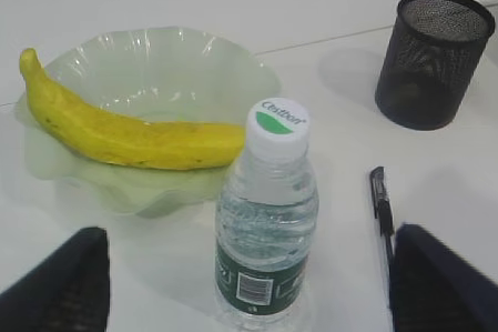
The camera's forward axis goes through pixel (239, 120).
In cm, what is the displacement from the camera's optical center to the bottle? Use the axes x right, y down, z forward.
1.4, 4.4, 29.1
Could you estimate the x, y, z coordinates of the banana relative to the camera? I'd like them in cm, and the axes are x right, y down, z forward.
-10.8, 1.4, 45.2
